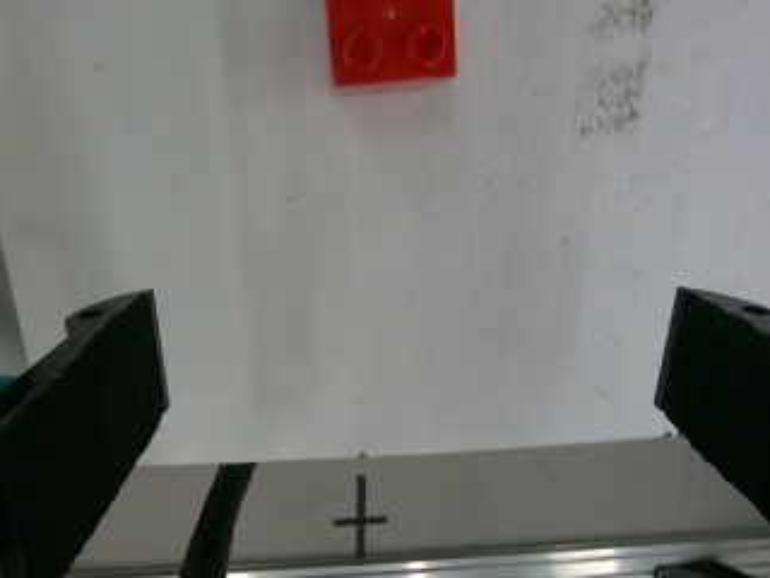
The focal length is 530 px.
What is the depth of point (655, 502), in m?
0.959
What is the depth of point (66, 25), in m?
0.158
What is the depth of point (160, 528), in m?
0.897
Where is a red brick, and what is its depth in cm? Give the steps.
Position in the image: (393, 39)
Edge pixels: (330, 43), (453, 43)
Size in pixels = 453 - 330 = 123 px
Real size ≈ 3.6 cm
Distance from the camera = focal length × real size / size in pixels = 530 × 3.6 / 123 = 15.5 cm
